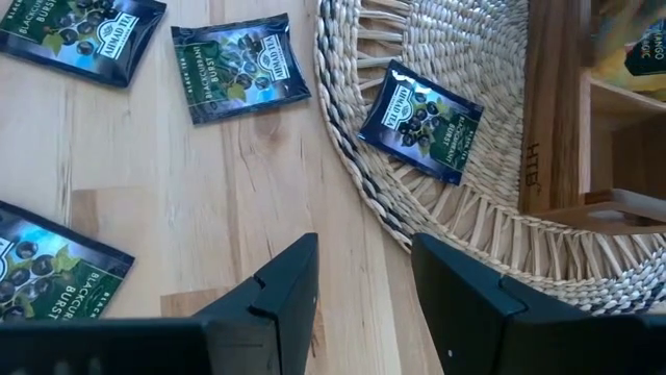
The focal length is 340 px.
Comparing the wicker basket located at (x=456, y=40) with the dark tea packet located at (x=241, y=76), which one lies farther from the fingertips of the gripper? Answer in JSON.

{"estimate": "wicker basket"}

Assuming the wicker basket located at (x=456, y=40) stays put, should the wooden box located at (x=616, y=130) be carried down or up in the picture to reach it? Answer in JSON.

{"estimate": "up"}

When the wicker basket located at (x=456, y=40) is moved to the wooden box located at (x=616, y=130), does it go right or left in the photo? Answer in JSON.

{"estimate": "right"}

